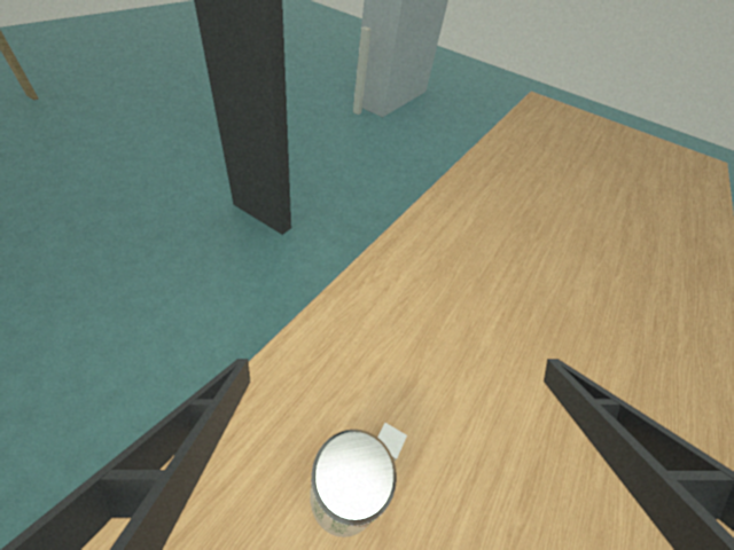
Only counting the approach direction, the cube is forward of the fingertip plane by 8.6 inches.
In the wrist camera image, the vertical offset of the cube from the gripper's pointing line is 8.9 inches down.
The forward distance from the fingertips along the gripper's pointing direction to the can is 4.8 inches.
Comparing distances from the fingertips to point <365, 438> and to point <518, 380>, the shorter one belongs to point <365, 438>.
In the left-right direction, the can is displaced from the claw by 1.0 inches left.
